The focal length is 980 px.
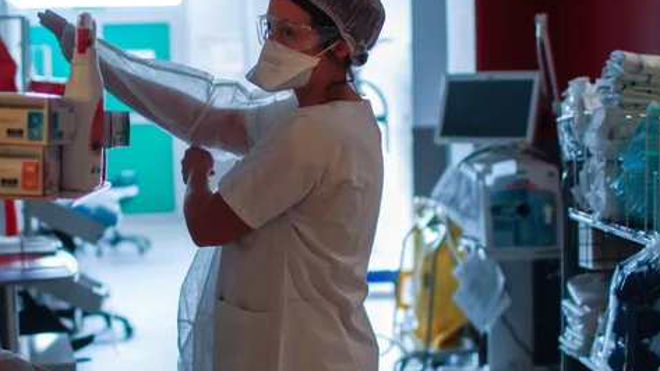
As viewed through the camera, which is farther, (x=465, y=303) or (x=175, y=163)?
(x=175, y=163)

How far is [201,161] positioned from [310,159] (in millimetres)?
231

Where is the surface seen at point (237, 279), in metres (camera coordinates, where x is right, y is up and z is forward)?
(-0.18, -0.19, 1.94)

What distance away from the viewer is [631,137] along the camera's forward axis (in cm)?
257

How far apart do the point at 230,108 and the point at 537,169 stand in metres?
1.85

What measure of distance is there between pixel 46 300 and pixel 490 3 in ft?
10.8

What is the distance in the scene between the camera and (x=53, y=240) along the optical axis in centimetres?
397

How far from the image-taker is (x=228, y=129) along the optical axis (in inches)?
87.0

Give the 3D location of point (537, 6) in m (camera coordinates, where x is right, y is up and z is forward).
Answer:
(0.95, 0.82, 4.56)

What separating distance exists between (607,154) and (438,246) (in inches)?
71.3

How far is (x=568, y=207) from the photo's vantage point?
3.13m

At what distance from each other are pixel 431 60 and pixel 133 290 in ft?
8.68

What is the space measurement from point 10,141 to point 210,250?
0.78 m

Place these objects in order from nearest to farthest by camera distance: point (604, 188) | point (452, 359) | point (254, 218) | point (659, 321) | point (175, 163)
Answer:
1. point (254, 218)
2. point (659, 321)
3. point (604, 188)
4. point (452, 359)
5. point (175, 163)

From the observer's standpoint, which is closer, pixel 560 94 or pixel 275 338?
pixel 275 338

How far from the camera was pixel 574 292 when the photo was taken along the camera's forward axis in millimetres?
3037

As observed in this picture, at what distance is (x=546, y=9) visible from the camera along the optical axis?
4569mm

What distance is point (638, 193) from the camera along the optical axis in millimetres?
2571

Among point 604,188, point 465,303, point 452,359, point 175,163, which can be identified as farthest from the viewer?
point 175,163

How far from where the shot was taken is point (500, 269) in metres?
4.02

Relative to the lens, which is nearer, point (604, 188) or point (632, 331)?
point (632, 331)

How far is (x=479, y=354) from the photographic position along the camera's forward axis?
4.67 meters

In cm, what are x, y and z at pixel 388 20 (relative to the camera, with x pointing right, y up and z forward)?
(45, 128, 762)
